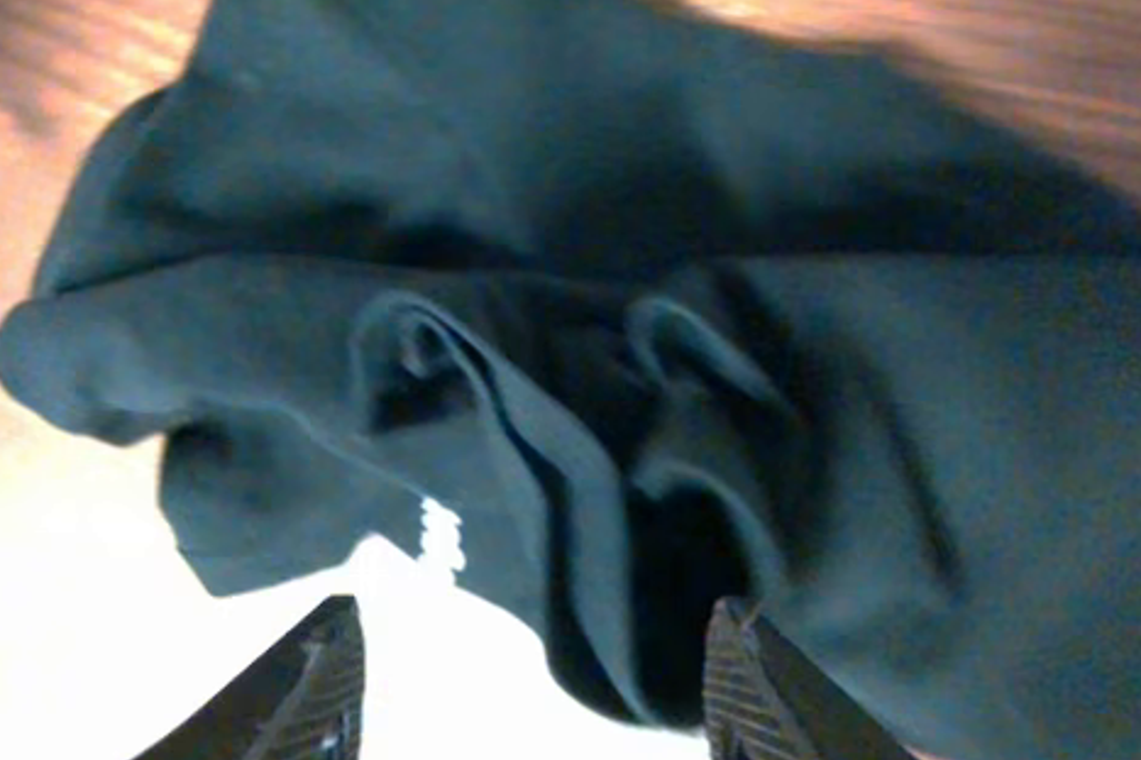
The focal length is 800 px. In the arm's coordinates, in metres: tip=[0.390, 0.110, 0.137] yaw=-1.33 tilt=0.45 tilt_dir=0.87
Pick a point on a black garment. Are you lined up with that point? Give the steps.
Black garment: pixel (531, 252)
Going straight down, the gripper lands at: (634, 516)
Error right in the image ≈ -0.038 m
Error up in the image ≈ 0.059 m
Image right, in the arm's axes = (cos(yaw), sin(yaw)) = (cos(-1.33), sin(-1.33)) = (0.238, -0.971)
Image up, in the arm's axes = (-sin(yaw), cos(yaw)) = (0.971, 0.238)
Move = error right * image right + error up * image up = -0.038 * (0.238, -0.971) + 0.059 * (0.971, 0.238) = (0.048, 0.051) m
Target = tip + move = (0.390, 0.110) + (0.048, 0.051) = (0.438, 0.161) m
Distance to move = sqrt(0.048^2 + 0.051^2) = 0.070 m
Lined up (within 0.02 m)? 0.070 >= 0.02, so no
